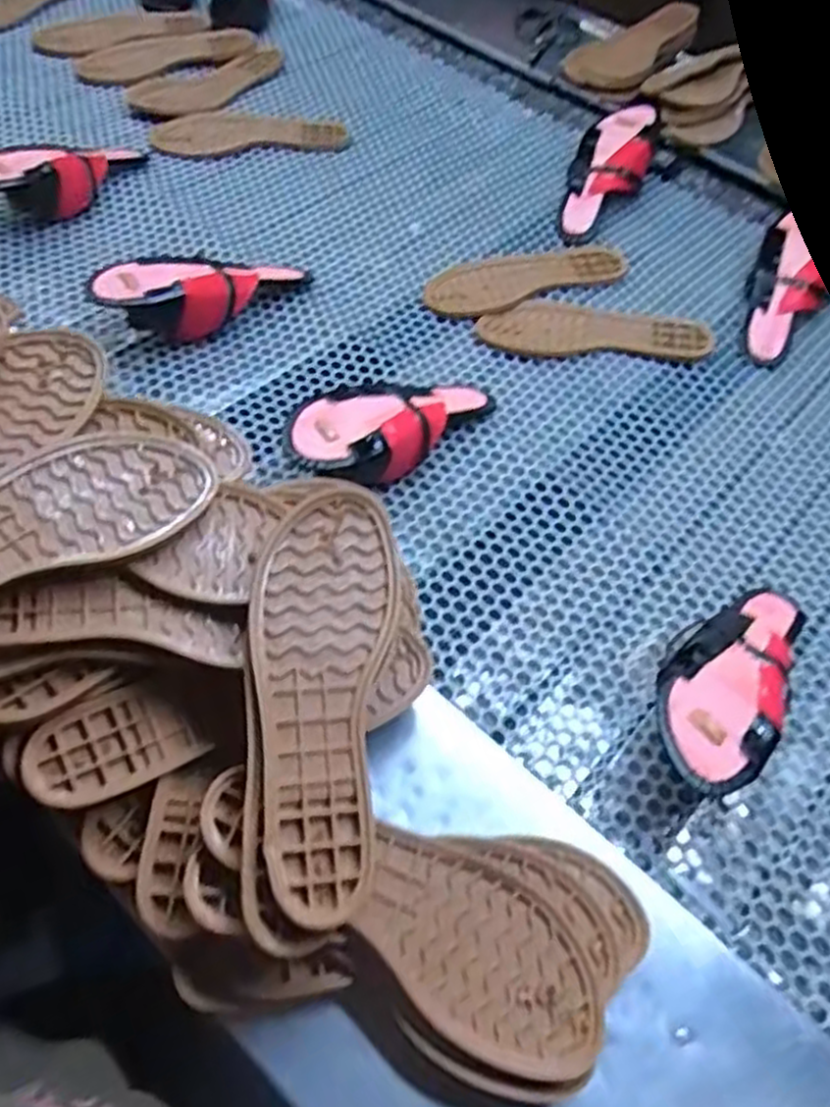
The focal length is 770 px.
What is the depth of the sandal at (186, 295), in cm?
77.7
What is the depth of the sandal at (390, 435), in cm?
69.7
